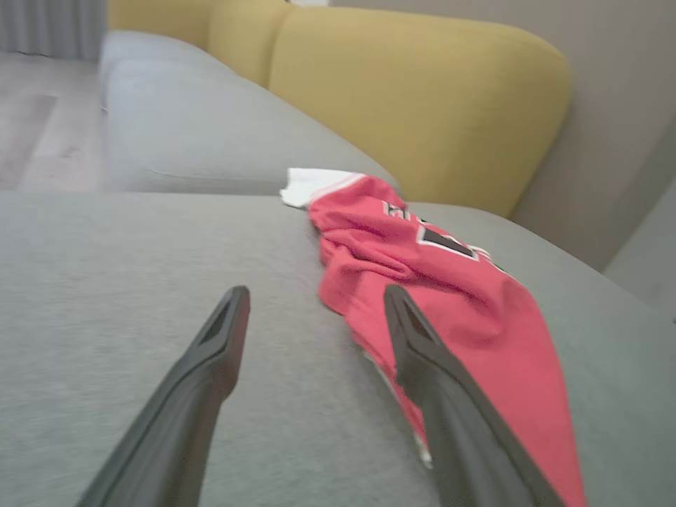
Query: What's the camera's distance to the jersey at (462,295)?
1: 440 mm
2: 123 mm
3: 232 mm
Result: 3
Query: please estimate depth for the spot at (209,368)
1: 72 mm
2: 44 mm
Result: 1
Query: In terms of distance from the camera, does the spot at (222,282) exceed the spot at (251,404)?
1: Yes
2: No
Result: 1
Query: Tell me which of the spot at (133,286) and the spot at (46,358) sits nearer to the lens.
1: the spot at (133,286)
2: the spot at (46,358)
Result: 2
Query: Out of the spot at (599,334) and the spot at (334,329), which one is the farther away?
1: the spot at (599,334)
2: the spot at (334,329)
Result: 1
